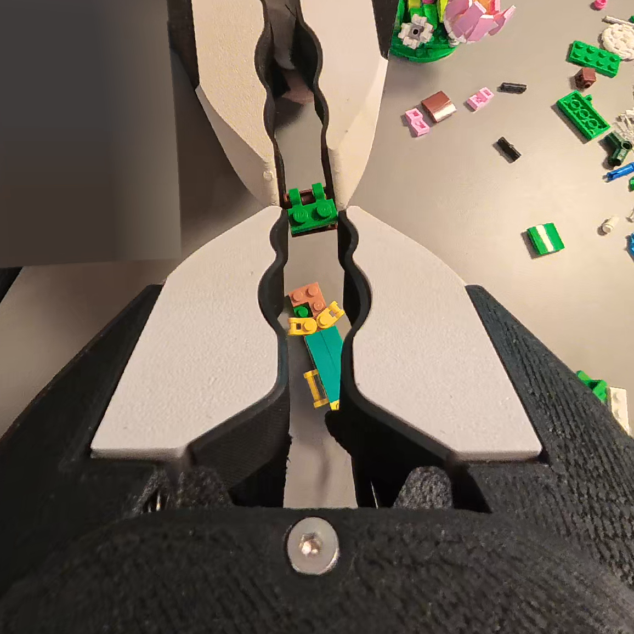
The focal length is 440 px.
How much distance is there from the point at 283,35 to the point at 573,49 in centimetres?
21.5

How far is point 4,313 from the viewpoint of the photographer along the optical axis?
8.69 inches

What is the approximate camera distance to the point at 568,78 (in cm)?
26.7

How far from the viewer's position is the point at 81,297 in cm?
22.5

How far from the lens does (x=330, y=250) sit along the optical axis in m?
0.24

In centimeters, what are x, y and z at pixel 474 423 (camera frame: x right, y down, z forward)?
(2.4, 1.5, 7.1)

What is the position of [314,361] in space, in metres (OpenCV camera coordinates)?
(-0.002, 0.018, 0.215)

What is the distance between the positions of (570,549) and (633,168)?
0.28 meters

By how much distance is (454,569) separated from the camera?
0.05 meters

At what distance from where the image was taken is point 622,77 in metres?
0.27

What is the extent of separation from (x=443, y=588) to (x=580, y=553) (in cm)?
1.9

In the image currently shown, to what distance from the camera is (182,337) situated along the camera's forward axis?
8.2 centimetres

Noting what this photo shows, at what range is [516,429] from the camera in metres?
0.07

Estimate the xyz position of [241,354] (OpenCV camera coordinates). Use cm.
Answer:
(-1.3, 0.5, 7.9)

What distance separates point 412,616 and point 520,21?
347mm

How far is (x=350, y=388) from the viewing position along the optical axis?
0.07 meters

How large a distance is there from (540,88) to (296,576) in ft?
1.02
